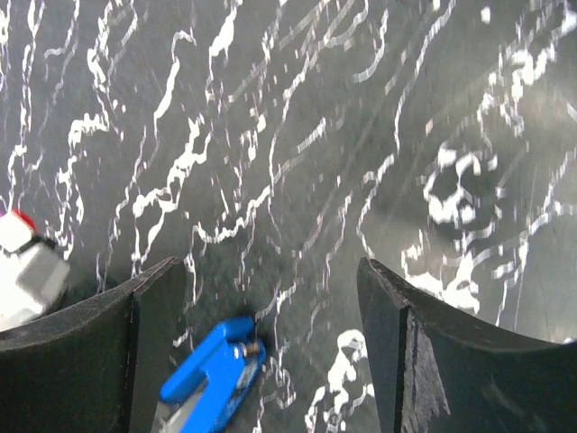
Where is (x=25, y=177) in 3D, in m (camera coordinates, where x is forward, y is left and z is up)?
(0.433, 0.293, 0.044)

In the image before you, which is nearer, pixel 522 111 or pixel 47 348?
pixel 47 348

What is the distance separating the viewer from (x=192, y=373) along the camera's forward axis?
0.30m

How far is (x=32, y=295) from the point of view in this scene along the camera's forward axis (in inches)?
8.62

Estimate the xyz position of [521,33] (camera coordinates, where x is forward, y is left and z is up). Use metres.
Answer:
(0.194, -0.117, 0.091)

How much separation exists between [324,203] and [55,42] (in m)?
0.32

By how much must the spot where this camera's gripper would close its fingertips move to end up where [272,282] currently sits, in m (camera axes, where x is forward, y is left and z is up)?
(0.141, 0.004, -0.030)

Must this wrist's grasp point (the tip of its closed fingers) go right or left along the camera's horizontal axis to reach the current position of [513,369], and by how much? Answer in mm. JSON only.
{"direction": "right", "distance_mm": 36}

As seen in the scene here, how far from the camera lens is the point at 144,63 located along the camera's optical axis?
0.32 meters

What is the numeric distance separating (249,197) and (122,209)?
0.14m

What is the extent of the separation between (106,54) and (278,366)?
0.30 meters

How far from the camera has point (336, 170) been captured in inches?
9.95

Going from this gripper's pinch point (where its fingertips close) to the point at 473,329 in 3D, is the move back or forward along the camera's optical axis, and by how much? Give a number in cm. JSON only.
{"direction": "back", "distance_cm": 7.2}

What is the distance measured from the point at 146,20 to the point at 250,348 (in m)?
0.27

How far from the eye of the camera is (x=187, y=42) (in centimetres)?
29.6

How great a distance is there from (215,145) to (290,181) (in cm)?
7.0

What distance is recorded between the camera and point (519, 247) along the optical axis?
0.682ft

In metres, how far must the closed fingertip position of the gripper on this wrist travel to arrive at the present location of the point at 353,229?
0.12

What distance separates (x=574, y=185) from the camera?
7.58 inches

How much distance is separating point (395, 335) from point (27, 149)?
0.46 meters

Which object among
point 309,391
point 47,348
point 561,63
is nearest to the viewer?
point 47,348

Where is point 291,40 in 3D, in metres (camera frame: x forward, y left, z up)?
(0.255, -0.002, 0.115)

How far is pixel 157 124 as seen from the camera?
32.3cm

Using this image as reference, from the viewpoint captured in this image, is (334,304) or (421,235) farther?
(334,304)

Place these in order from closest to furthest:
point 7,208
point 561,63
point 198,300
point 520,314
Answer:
point 561,63 → point 520,314 → point 198,300 → point 7,208

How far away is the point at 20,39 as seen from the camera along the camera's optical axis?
0.40 metres

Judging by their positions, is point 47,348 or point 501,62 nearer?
point 47,348
